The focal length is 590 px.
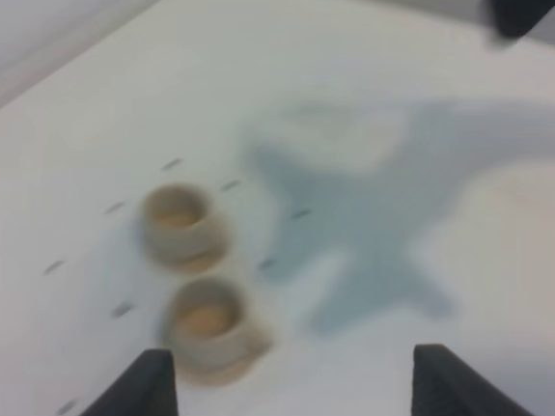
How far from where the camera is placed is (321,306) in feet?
1.16

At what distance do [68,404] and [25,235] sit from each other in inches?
4.80

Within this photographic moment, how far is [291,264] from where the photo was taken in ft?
1.23

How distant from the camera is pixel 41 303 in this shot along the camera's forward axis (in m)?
0.34

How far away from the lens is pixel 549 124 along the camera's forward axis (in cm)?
46.2

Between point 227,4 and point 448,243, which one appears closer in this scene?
point 448,243

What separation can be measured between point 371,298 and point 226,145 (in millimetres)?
170

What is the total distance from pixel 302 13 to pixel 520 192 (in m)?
0.27

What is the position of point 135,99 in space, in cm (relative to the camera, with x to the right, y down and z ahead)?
(-11.6, -8.8, 47.9)

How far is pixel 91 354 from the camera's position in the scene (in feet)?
1.06

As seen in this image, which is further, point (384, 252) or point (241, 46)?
point (241, 46)

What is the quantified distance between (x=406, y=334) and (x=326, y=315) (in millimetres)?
47

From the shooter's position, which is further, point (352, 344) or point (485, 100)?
point (485, 100)

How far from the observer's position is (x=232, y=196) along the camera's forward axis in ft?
1.37

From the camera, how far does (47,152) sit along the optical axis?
1.413 feet

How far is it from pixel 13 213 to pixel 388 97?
0.30m

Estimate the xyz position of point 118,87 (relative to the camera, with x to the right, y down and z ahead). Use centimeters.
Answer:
(-13.3, -10.0, 48.9)

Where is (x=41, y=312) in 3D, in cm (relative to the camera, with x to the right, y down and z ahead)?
(-13.7, 6.0, 33.9)

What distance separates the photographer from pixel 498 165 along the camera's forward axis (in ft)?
1.44

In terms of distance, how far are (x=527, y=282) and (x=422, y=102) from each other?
18.0cm

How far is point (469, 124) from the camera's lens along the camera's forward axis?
0.47m
